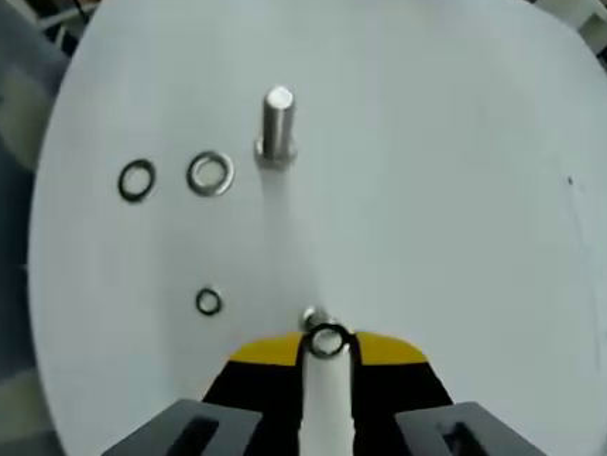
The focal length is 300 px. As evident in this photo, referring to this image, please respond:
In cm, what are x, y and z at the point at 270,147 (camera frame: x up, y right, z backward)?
(5.4, -2.3, -19.8)

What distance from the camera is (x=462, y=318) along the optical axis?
0.20 metres

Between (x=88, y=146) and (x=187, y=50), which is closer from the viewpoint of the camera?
(x=88, y=146)

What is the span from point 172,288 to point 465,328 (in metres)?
0.22

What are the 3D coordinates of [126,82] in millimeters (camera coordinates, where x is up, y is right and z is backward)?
(133, -171, -223)

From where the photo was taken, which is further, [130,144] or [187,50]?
[187,50]

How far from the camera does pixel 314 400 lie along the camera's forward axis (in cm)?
17.9

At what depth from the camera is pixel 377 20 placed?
0.28m

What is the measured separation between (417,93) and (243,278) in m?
0.23

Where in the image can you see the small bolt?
(309, 318)

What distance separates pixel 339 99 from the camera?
0.24 meters

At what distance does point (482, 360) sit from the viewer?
0.20m

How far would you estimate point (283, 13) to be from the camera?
267 mm

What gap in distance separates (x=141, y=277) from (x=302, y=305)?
0.11 metres

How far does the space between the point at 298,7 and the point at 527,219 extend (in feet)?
1.10

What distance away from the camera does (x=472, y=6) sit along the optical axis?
334mm

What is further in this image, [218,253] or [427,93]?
[427,93]

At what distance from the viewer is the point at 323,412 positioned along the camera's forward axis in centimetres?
17.7
